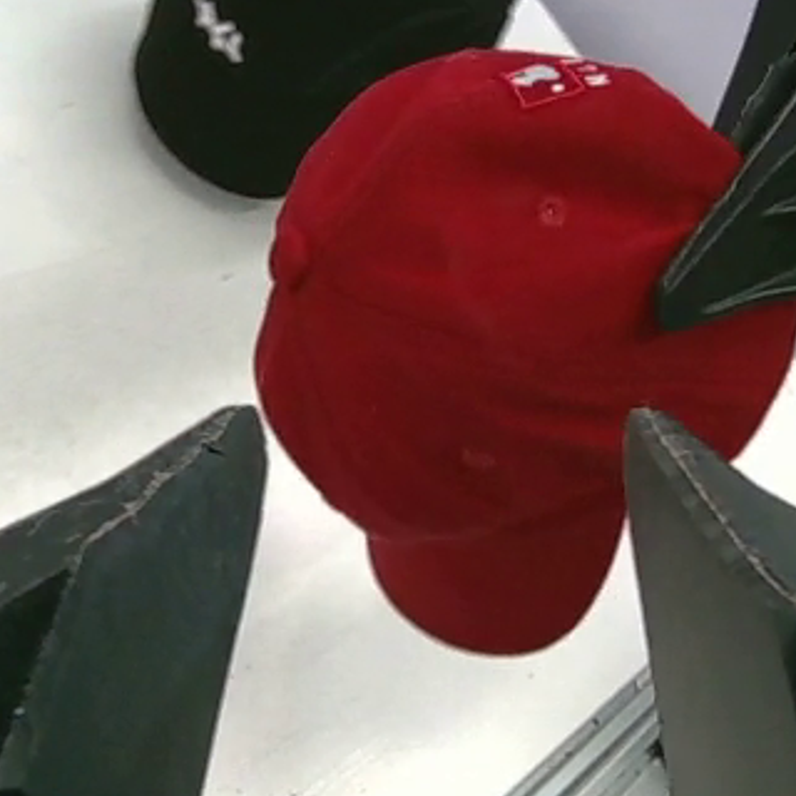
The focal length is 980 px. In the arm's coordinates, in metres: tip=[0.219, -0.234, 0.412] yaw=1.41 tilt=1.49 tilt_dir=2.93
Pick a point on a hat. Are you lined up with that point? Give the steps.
Hat: at (481, 225)
Where the gripper would land if lowered straight down: (50, 782)
Offset right in the image ≈ 0.028 m
Offset up in the image ≈ 0.082 m
Image right, in the arm's axes = (cos(yaw), sin(yaw)) = (cos(1.41), sin(1.41)) = (0.160, 0.987)
Image up, in the arm's axes = (-sin(yaw), cos(yaw)) = (-0.987, 0.160)
Move = offset right × image right + offset up × image up = 0.028 × (0.160, 0.987) + 0.082 × (-0.987, 0.160) = (-0.076, 0.041) m
Target = tip + move = (0.219, -0.234) + (-0.076, 0.041) = (0.143, -0.193) m
Length of the move = √((-0.076)² + 0.041²) = 0.086 m
Lined up (within 0.02 m)? 0.086 ≥ 0.02, so no
